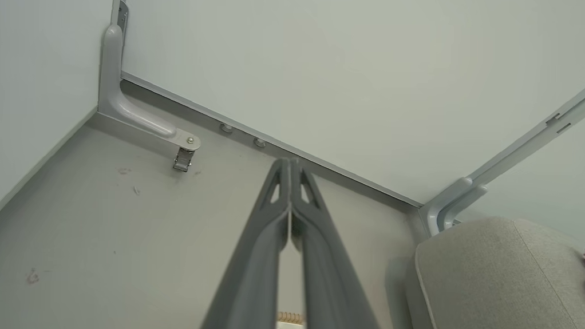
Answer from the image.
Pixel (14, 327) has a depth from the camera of 13.5 inches.
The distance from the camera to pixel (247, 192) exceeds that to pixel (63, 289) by 11.4 inches.
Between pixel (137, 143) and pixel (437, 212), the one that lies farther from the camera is pixel (437, 212).
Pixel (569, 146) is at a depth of 28.7 inches.
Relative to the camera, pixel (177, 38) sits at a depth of 21.9 inches.
